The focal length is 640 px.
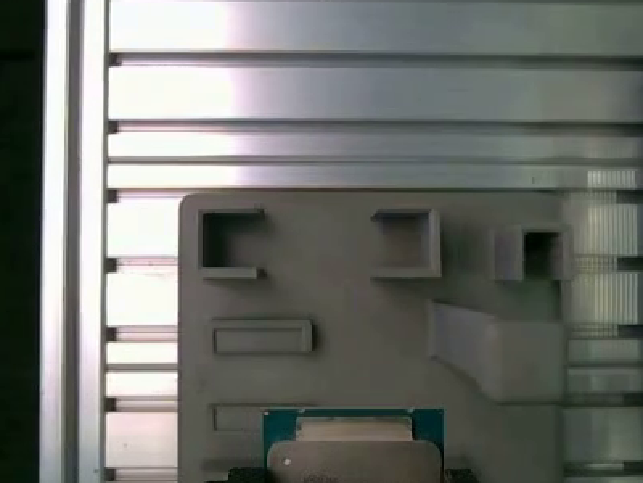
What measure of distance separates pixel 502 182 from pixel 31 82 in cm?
107.5

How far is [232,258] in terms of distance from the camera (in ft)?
1.185

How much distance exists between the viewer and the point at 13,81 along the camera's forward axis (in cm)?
118.6

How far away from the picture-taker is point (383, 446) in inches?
6.00

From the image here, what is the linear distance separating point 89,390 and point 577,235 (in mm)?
296

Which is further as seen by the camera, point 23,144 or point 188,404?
point 23,144

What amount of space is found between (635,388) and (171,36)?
0.340 metres

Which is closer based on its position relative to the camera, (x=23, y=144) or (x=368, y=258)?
(x=368, y=258)

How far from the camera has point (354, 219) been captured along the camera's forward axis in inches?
14.33

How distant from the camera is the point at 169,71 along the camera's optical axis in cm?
37.0

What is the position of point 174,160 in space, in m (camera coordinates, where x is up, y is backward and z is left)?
(0.047, -0.370, 0.085)

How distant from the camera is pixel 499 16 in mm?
377

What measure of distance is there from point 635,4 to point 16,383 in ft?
3.816

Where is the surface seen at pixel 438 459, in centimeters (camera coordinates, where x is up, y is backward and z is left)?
(-5.2, -15.3, -2.8)

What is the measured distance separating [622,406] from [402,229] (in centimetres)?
16.6

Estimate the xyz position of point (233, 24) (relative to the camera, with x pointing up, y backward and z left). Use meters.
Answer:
(0.126, -0.372, 0.051)

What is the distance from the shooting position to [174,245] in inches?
14.44

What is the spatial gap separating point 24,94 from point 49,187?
37.29 inches

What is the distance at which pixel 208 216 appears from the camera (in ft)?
1.102

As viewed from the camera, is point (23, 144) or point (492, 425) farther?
point (23, 144)

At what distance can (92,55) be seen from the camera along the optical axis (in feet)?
1.208
